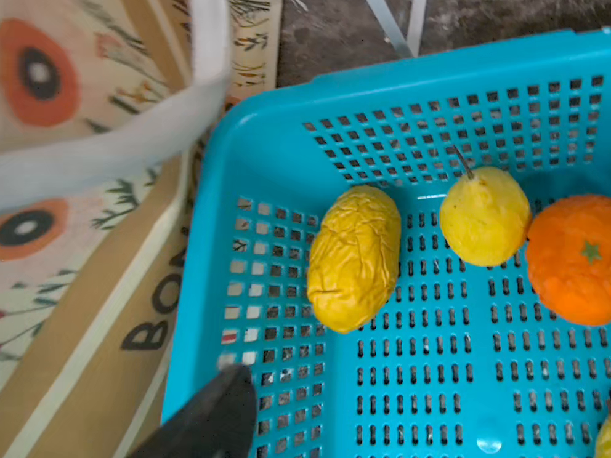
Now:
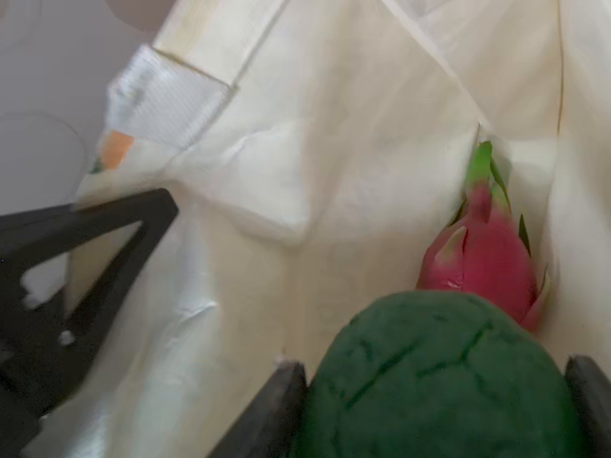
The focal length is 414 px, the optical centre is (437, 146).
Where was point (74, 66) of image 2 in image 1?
out of view
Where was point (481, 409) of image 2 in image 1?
moved
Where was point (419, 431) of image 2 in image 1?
moved
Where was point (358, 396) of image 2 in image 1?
moved
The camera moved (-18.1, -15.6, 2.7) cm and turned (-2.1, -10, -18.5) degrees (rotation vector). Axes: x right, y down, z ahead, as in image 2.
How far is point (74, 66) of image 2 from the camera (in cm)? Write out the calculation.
Same point in image 1: out of view, so can't triangulate
Depth by eye: about 43.7 cm
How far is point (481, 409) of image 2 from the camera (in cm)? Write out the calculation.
Same point in image 1: it moved, so can't triangulate
Depth by eye: about 7.1 cm
